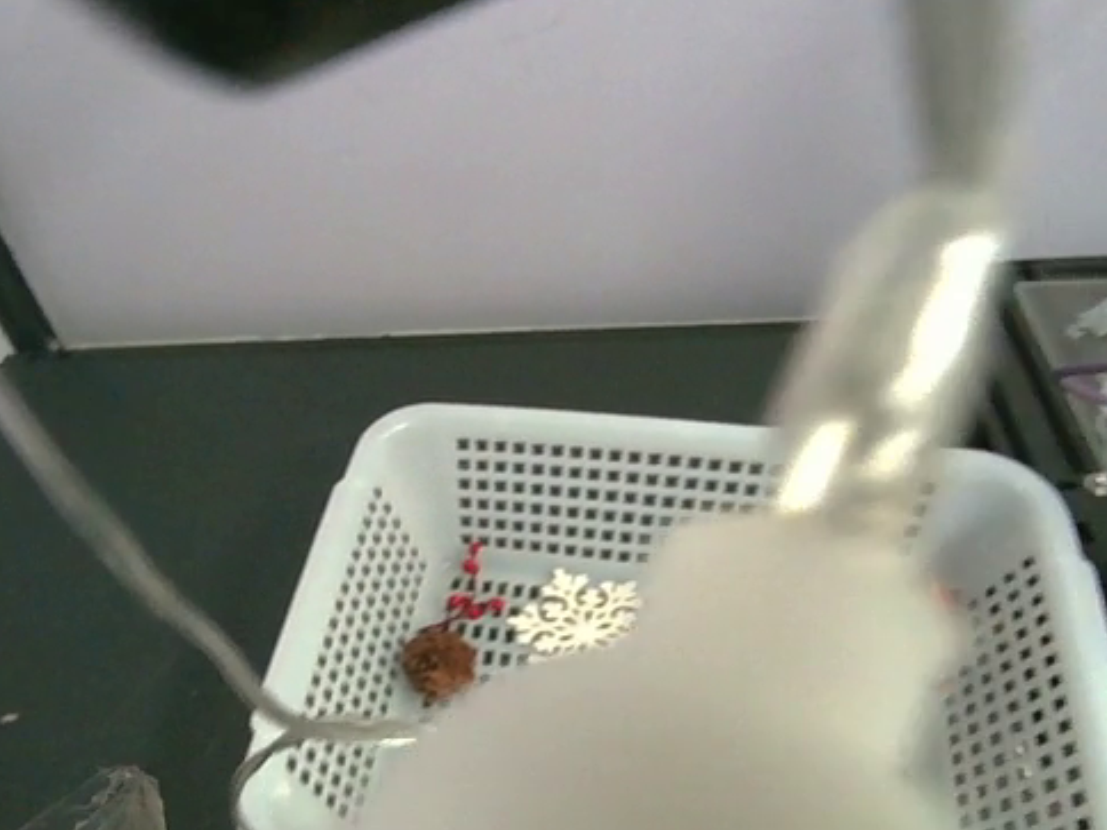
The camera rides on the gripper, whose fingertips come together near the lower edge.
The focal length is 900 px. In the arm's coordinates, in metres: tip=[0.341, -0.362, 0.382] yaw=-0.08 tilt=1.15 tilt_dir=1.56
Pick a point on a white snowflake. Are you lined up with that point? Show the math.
White snowflake: pixel (572, 616)
Going straight down, the gripper lands: below the image
Error right in the image ≈ 0.032 m
Error up in the image ≈ 0.250 m
Image right, in the arm's axes = (cos(yaw), sin(yaw)) = (cos(-0.08), sin(-0.08)) = (0.997, -0.080)
Image up, in the arm's axes = (-sin(yaw), cos(yaw)) = (0.080, 0.997)
Move = error right * image right + error up * image up = 0.032 * (0.997, -0.080) + 0.250 * (0.080, 0.997) = (0.052, 0.247) m
Target = tip + move = (0.341, -0.362) + (0.052, 0.247) = (0.393, -0.115) m
Distance to move = sqrt(0.052^2 + 0.247^2) = 0.252 m
Lined up (within 0.02 m)? 0.252 >= 0.02, so no
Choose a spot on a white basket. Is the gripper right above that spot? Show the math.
White basket: pixel (1037, 762)
Going straight down, the gripper lands: below the image
Error right in the image ≈ 0.218 m
Error up in the image ≈ 0.128 m
Image right, in the arm's axes = (cos(yaw), sin(yaw)) = (cos(-0.08), sin(-0.08)) = (0.997, -0.080)
Image up, in the arm's axes = (-sin(yaw), cos(yaw)) = (0.080, 0.997)
Move = error right * image right + error up * image up = 0.218 * (0.997, -0.080) + 0.128 * (0.080, 0.997) = (0.228, 0.110) m
Target = tip + move = (0.341, -0.362) + (0.228, 0.110) = (0.569, -0.252) m
Distance to move = sqrt(0.228^2 + 0.110^2) = 0.253 m
Lined up (within 0.02 m)? 0.253 >= 0.02, so no
